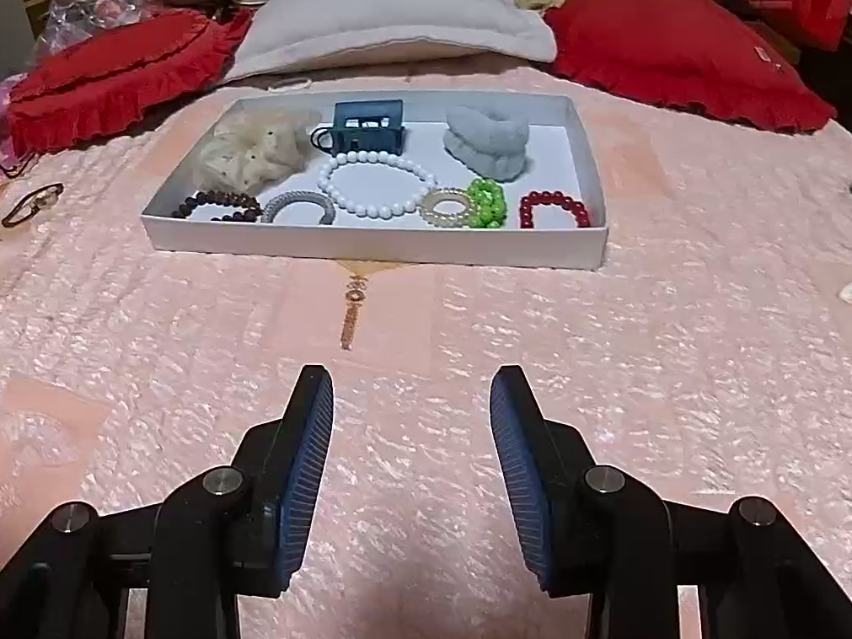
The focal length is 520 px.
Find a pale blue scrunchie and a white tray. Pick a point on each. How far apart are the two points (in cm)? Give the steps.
Pale blue scrunchie: pixel (489, 143), depth ≈ 39.1 cm
White tray: pixel (559, 147), depth ≈ 45.3 cm
Offset in the image plane ≈ 7.7 cm
Depth offset = 45.3 - 39.1 = 6.2 cm
Straight-line distance = √(offset in the image plane² + depth offset²) = √(7.7² + 6.2²) = 9.9 cm
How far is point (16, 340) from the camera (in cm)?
31.2
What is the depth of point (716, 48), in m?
0.49
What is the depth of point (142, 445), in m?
0.25
